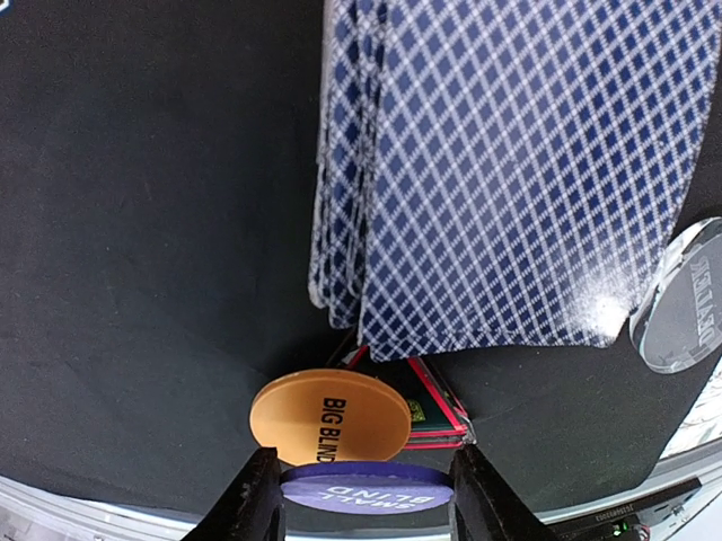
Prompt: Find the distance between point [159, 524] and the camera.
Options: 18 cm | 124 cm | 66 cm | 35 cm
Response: 18 cm

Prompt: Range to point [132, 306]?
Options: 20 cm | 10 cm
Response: 10 cm

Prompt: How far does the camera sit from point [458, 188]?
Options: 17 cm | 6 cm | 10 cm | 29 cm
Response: 6 cm

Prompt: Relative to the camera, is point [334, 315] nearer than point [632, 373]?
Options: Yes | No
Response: Yes

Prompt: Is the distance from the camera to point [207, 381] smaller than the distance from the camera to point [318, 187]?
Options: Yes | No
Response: No

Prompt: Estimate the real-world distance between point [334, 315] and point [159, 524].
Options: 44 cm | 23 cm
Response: 23 cm

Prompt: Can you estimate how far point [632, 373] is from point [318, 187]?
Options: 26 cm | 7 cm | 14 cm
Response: 14 cm

